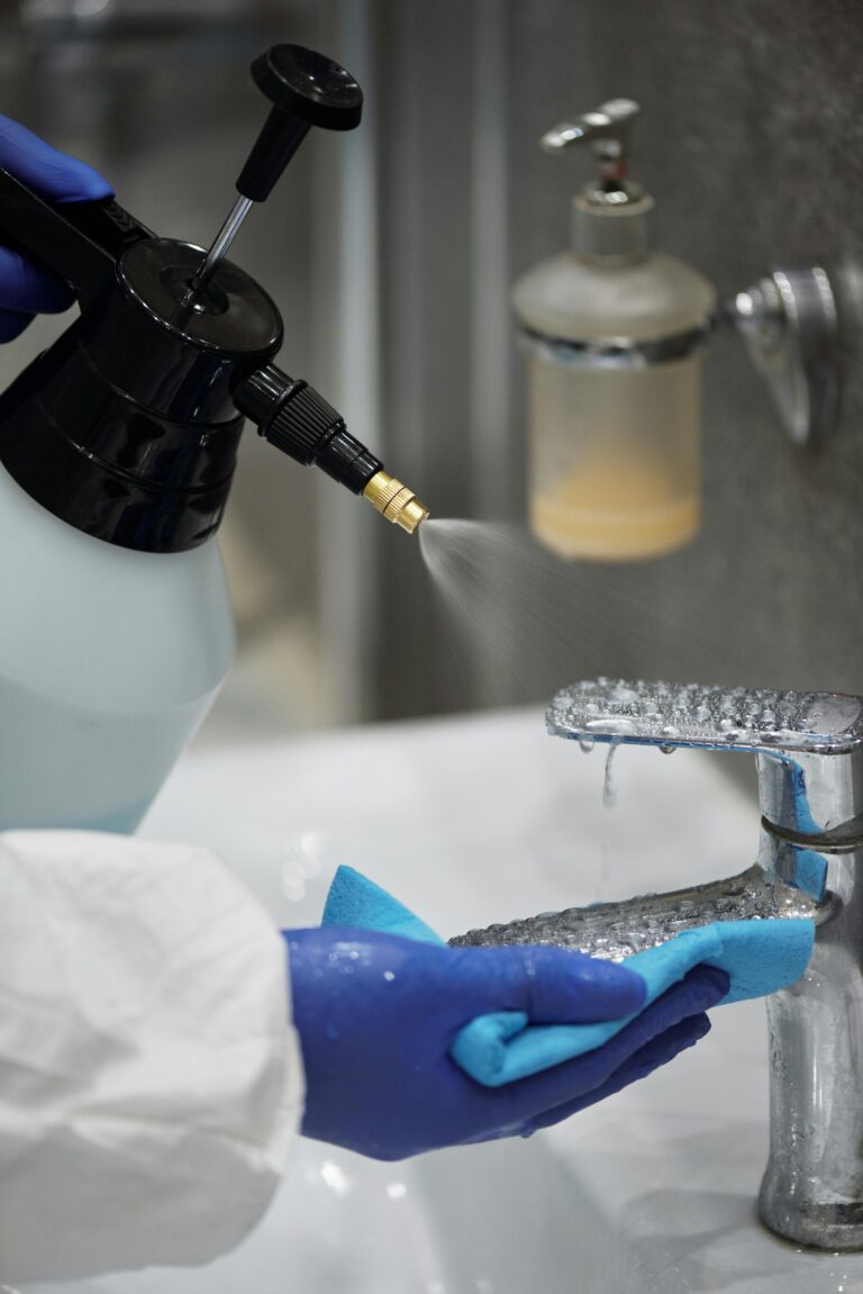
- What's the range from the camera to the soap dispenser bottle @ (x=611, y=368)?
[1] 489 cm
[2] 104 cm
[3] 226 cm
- [2]
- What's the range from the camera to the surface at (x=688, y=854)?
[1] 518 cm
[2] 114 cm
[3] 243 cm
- [2]
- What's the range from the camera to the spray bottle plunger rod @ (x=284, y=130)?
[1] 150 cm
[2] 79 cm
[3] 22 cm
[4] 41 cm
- [2]
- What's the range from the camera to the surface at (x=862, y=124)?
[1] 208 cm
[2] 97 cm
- [2]
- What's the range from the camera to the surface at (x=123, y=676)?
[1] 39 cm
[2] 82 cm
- [2]
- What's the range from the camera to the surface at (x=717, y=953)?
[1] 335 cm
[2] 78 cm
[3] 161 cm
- [2]
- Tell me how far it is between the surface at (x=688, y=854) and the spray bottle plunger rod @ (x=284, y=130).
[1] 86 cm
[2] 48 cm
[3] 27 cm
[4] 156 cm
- [2]
